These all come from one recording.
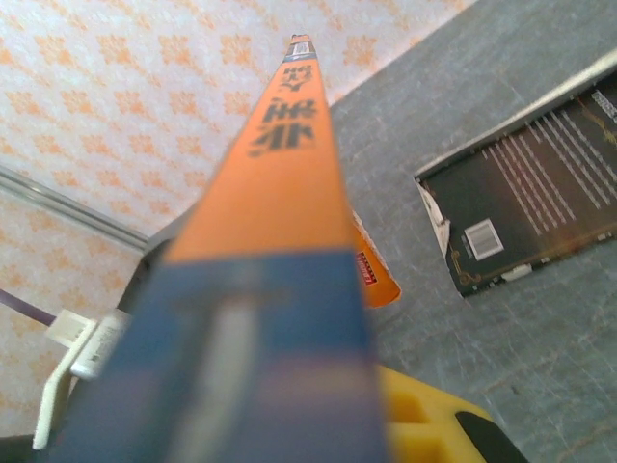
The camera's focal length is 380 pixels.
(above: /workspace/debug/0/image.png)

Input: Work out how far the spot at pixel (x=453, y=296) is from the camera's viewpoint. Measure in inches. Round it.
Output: 13 inches
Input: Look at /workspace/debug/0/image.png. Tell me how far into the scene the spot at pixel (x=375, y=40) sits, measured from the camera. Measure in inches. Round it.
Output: 22 inches
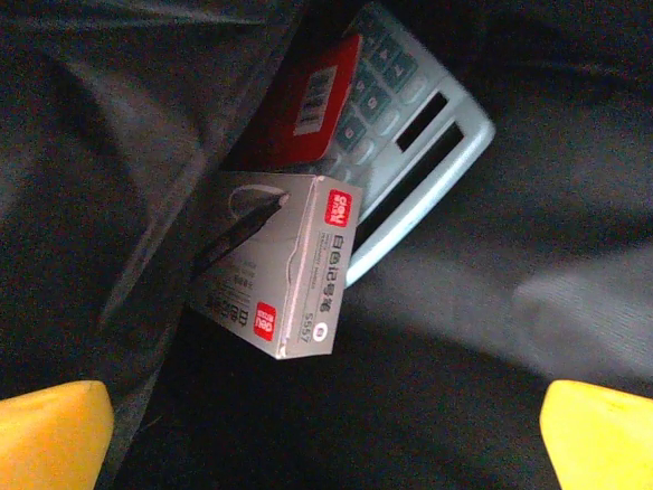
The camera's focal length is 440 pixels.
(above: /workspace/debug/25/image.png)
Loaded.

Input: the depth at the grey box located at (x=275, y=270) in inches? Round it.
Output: 7 inches
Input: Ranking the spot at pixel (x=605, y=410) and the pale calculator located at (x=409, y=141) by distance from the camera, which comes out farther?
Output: The pale calculator located at (x=409, y=141)
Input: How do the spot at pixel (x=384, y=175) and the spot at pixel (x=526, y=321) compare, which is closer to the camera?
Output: The spot at pixel (x=526, y=321)
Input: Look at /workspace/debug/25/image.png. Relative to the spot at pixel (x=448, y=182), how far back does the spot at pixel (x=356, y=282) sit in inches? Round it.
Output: 1 inch
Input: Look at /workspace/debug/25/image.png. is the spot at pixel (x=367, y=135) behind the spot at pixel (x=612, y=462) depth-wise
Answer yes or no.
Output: Yes
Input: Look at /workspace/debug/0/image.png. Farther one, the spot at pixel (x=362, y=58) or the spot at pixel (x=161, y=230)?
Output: The spot at pixel (x=161, y=230)
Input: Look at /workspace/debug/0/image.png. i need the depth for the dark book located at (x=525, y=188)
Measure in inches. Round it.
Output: 12 inches
